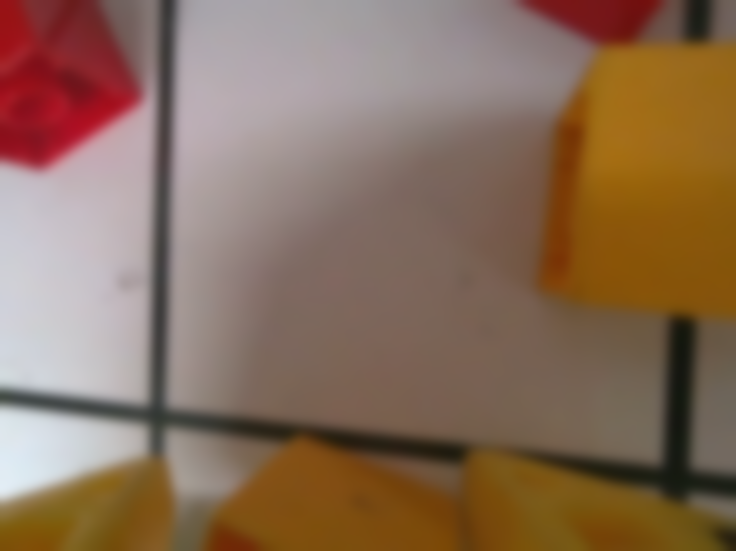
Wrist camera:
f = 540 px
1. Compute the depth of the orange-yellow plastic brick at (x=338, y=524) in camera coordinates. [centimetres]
7.5 cm
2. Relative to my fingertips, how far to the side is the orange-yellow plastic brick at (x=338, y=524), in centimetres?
right: 0.3 cm
